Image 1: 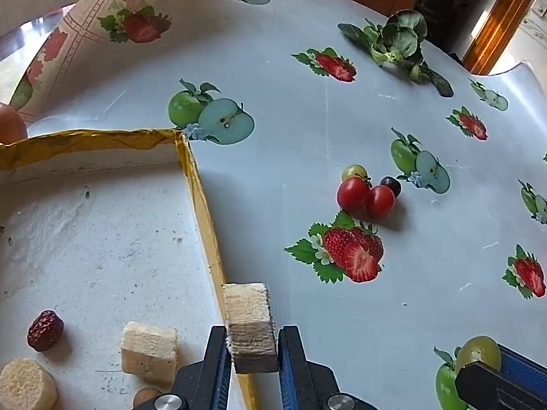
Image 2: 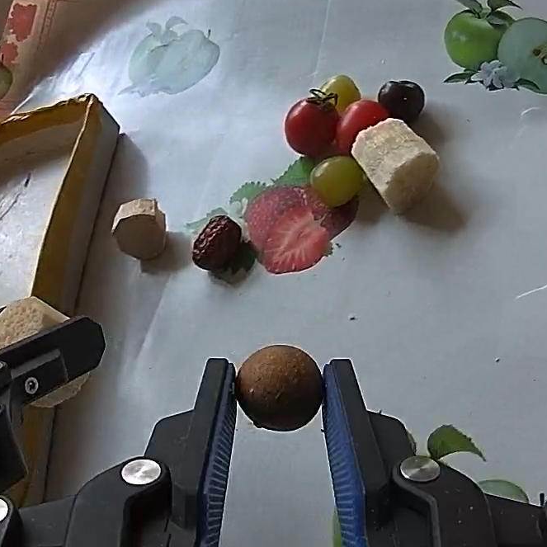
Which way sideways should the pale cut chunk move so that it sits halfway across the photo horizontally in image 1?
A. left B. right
B. right
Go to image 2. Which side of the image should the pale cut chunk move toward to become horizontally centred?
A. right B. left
B. left
